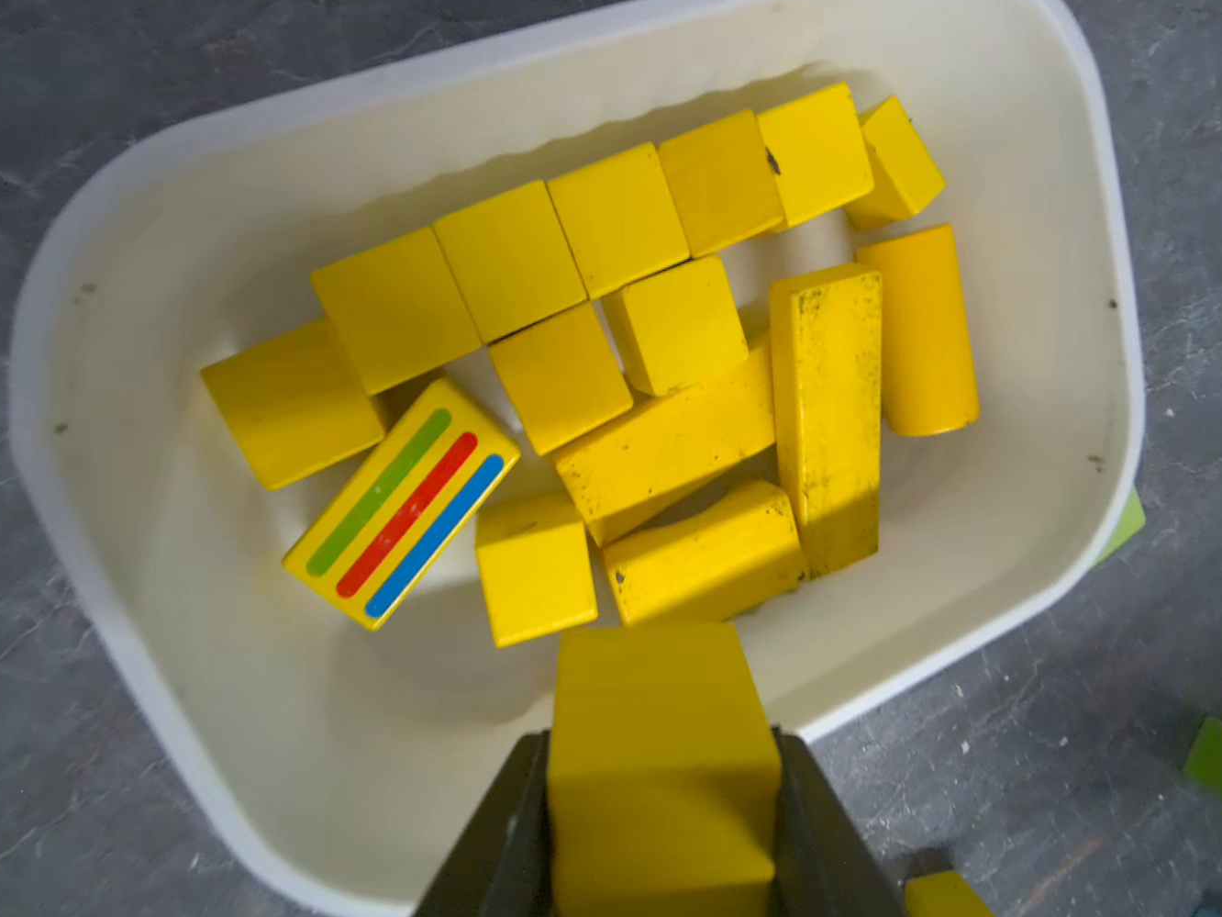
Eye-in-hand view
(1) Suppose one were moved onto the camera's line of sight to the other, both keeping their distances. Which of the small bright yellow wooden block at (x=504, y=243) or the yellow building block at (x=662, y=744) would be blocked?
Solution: the small bright yellow wooden block
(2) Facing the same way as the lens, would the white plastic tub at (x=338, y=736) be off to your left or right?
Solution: left
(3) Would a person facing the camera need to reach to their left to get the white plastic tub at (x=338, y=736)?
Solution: no
